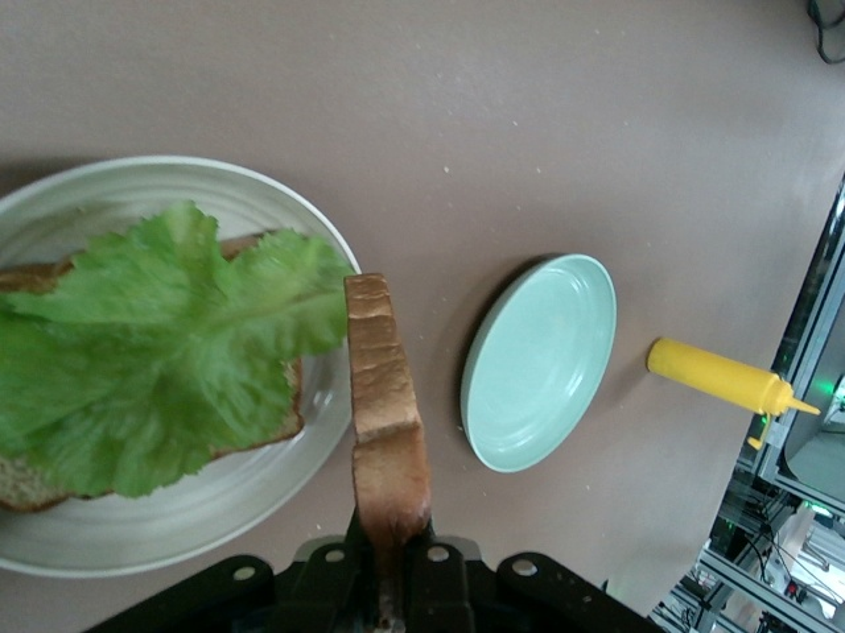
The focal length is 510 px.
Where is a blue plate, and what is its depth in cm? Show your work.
Position in the image: (538, 356)
Edge pixels: (486, 463), (589, 257)
Size in the image = √((589 - 486)² + (463 - 257)²) = 230 px
Physical size ≈ 19.8 cm
Depth = focal length · physical size / size in the image = 510 · 19.8 / 230 = 43.9 cm
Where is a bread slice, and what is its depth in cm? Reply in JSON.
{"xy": [24, 493], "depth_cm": 20.9}
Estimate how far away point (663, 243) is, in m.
0.578
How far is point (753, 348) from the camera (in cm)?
101.5
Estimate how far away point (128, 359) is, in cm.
20.8
